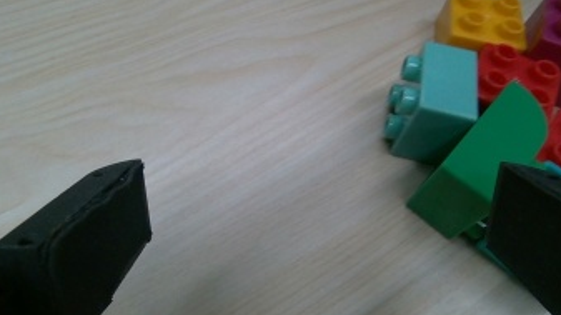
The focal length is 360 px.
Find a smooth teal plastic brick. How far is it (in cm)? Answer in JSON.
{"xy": [433, 102], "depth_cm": 12.0}
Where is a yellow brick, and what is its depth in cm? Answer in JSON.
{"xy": [480, 19], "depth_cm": 15.5}
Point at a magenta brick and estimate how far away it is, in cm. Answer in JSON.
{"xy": [558, 25], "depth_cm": 14.0}
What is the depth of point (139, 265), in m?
0.119
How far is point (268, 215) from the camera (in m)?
0.130
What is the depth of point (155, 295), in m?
0.116
